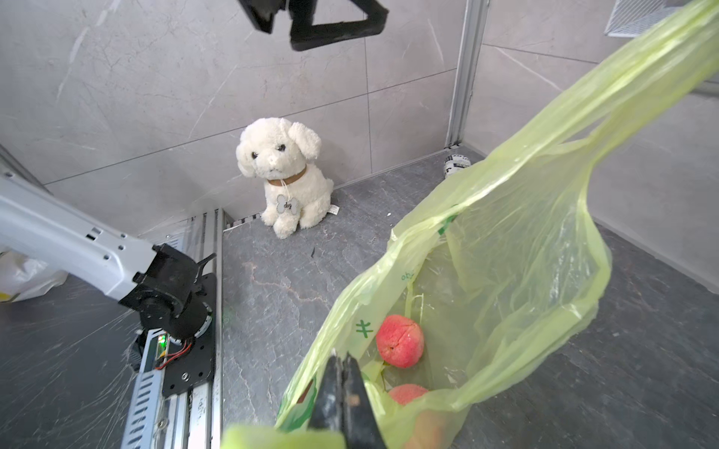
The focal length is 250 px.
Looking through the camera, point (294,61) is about 548mm away.
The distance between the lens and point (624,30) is 327mm.
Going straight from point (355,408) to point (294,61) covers 622mm.
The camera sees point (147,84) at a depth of 481mm.
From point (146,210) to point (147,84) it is 272mm.
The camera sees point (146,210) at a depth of 607mm.
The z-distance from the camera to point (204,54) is 487mm.
